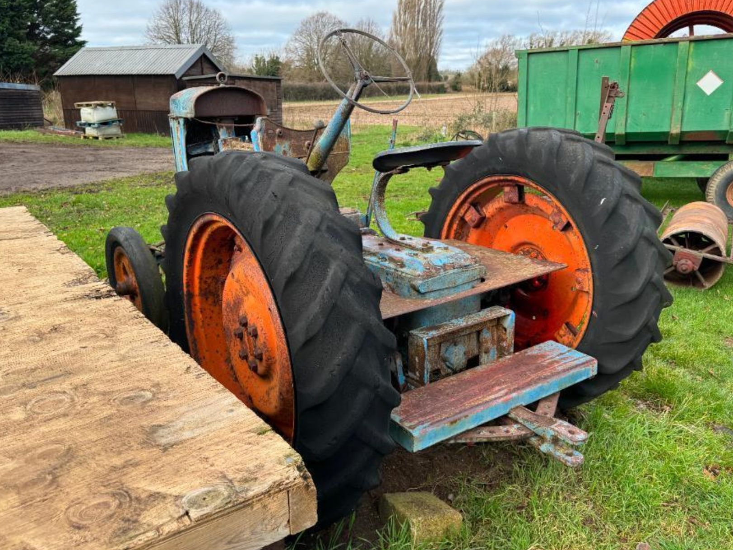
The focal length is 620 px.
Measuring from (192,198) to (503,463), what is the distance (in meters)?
1.60

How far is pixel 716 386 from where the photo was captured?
10.9 ft

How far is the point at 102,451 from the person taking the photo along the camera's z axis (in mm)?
1132

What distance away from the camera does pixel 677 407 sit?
3091 millimetres

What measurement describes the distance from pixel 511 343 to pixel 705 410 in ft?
4.30

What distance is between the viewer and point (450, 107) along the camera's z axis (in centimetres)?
2163

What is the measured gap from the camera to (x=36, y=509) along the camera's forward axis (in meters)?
0.98

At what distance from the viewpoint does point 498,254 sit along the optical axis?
9.11ft

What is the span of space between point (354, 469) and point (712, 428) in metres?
2.10

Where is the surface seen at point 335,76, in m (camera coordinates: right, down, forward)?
(-0.74, -4.77, 14.94)

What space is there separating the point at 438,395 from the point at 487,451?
25.7 inches

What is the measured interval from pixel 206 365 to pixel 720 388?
2.70 metres

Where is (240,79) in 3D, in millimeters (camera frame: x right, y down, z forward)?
(-4192, -6505, 20705)

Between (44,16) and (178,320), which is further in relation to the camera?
(44,16)

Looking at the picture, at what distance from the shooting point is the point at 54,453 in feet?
3.69

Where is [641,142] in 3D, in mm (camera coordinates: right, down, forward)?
(3565, -1713, 8054)

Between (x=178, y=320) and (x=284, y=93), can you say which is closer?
(x=178, y=320)

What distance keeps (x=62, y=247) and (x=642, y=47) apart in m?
7.24

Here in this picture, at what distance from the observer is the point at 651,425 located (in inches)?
113

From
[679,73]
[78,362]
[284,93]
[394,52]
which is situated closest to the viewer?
[78,362]

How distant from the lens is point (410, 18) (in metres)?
34.4

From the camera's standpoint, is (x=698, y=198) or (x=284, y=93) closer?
(x=698, y=198)

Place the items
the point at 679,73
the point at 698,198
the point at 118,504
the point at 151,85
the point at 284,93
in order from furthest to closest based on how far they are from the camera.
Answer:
1. the point at 284,93
2. the point at 151,85
3. the point at 698,198
4. the point at 679,73
5. the point at 118,504
